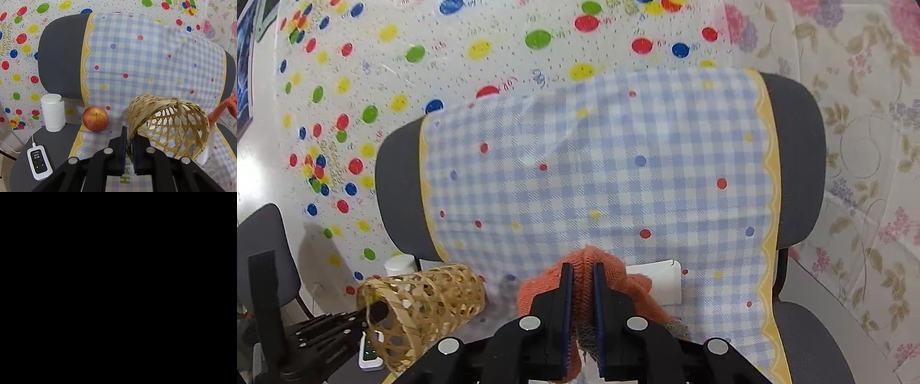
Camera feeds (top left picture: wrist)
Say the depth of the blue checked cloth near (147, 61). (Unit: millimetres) roughly 291 millimetres
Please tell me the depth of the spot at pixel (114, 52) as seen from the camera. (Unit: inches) roughly 11.5 inches
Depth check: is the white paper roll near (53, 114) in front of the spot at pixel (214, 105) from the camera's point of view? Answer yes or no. yes
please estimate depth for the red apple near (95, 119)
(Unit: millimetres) roughly 319 millimetres
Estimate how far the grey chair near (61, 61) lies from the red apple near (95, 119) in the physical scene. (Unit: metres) roughly 0.205 metres
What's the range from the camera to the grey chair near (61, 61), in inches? roughly 11.8 inches
